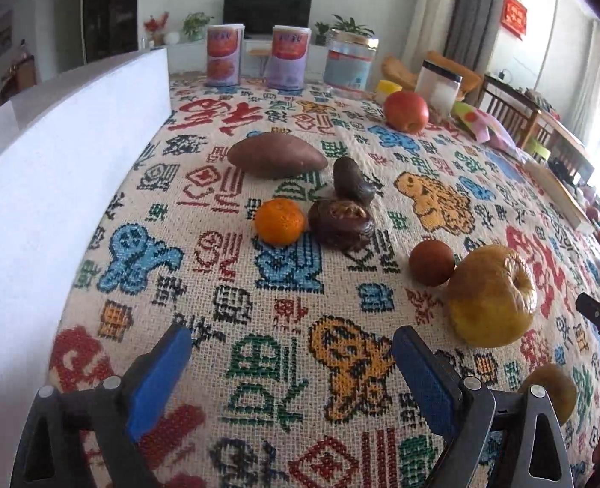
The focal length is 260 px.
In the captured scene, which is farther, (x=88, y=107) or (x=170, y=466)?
(x=88, y=107)

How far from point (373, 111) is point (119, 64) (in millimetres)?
377

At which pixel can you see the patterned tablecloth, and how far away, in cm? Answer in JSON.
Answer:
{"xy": [277, 313], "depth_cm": 13.9}

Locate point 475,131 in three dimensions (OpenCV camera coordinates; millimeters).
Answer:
(348, -224, 405)

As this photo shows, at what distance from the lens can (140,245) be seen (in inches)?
6.06

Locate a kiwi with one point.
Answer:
(555, 392)

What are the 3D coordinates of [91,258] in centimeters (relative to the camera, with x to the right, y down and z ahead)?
(-14.3, 0.8, 14.0)

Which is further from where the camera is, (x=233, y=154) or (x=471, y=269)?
(x=233, y=154)

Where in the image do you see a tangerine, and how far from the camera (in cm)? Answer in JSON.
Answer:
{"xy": [280, 221], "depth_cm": 15.7}

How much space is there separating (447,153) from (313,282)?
1.065 ft

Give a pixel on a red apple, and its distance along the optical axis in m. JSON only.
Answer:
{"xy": [406, 112], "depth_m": 0.316}

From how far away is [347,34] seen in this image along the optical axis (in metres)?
0.346

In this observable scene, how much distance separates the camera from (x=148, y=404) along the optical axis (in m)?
0.064

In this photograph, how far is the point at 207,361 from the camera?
0.378 feet

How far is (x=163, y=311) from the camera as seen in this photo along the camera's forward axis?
0.420 feet

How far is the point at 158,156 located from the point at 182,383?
8.40 inches

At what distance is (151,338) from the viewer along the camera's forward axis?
11.6cm

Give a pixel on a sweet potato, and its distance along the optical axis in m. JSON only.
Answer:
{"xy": [277, 155], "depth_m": 0.198}

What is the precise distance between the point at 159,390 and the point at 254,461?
2.16 inches

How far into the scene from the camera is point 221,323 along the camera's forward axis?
131mm

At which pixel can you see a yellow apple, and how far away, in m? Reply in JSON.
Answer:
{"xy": [493, 296], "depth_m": 0.110}

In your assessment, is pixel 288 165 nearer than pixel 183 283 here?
No

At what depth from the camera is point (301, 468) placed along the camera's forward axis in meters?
0.087
